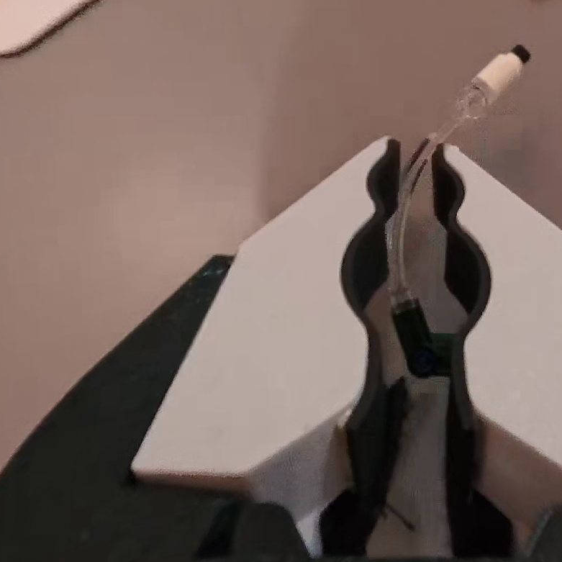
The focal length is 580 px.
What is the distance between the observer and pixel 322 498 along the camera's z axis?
0.253 ft

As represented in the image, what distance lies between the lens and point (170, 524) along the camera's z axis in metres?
0.067

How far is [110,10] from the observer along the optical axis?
0.843 feet

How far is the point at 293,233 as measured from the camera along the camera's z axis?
0.338ft
